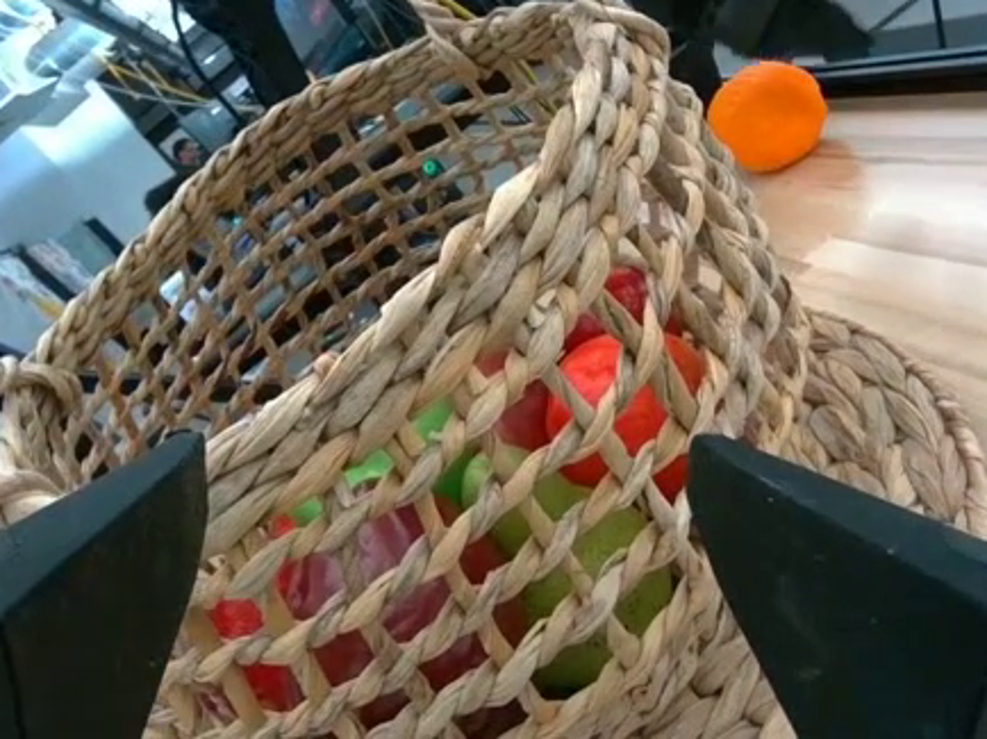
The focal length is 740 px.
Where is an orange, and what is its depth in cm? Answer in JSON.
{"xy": [767, 110], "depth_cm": 50.6}
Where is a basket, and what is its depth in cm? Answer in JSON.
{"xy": [392, 242], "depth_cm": 43.6}
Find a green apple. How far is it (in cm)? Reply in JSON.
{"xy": [574, 667], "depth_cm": 18.8}
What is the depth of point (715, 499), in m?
0.099
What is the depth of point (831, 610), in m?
0.077
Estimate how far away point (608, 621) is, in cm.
18.6
